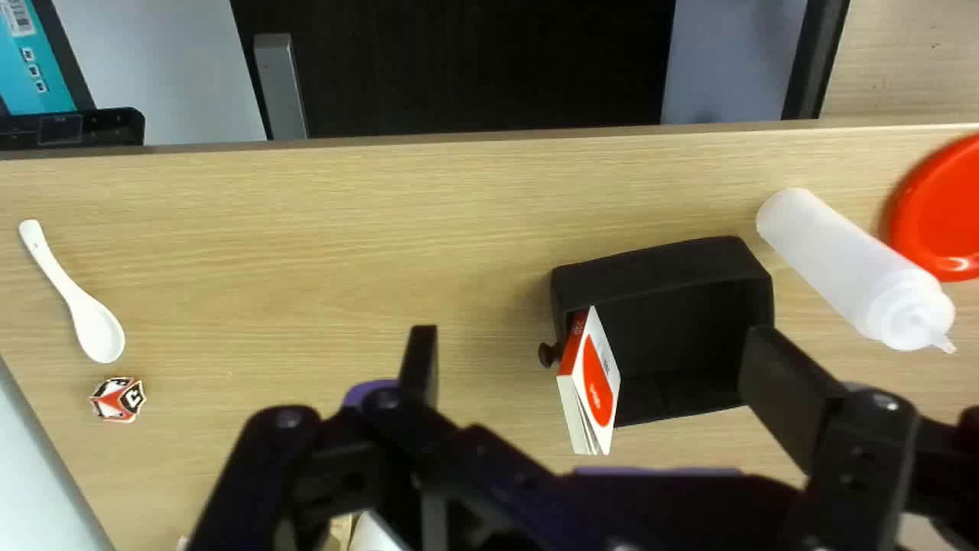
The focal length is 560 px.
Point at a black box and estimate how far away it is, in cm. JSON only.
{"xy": [678, 276], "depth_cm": 44.5}
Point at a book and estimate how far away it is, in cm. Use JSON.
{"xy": [590, 379], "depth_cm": 46.3}
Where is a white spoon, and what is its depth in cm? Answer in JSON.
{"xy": [100, 334], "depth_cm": 50.7}
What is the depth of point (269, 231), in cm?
47.9
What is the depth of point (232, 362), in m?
0.548
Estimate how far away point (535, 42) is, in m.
1.143
